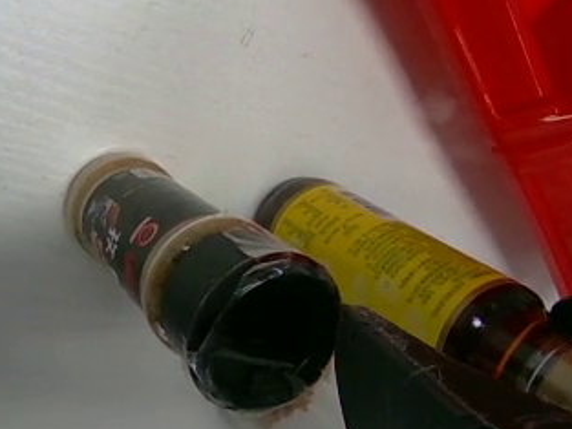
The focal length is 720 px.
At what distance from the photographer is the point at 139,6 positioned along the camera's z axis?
23.2cm

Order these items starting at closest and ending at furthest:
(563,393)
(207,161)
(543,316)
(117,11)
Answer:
(563,393), (543,316), (117,11), (207,161)

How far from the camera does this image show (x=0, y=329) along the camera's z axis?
24.0 cm

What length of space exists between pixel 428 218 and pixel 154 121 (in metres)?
0.141

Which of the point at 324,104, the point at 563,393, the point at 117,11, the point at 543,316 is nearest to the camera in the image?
the point at 563,393

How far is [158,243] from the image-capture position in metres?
0.186

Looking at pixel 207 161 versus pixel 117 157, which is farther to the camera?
pixel 207 161

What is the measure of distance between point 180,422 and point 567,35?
0.220 m

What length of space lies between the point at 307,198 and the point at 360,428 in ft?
0.472

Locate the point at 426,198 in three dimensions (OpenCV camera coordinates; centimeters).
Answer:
(6.0, -0.7, 32.8)

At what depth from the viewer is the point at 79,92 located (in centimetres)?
23.0

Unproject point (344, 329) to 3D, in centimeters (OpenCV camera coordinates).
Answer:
(1.1, 2.3, 14.6)

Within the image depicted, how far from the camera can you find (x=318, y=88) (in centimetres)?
28.0

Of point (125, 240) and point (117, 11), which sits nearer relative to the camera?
point (125, 240)

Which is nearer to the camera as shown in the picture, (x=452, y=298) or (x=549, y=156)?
(x=452, y=298)

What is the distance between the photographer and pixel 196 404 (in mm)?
297

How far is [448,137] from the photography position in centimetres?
32.4

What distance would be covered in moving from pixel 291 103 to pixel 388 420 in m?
0.175

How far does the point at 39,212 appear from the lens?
0.235 metres

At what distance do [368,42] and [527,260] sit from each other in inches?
6.04

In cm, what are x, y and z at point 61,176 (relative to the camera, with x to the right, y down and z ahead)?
(-7.6, -1.3, 23.5)

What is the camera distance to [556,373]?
7.22 inches
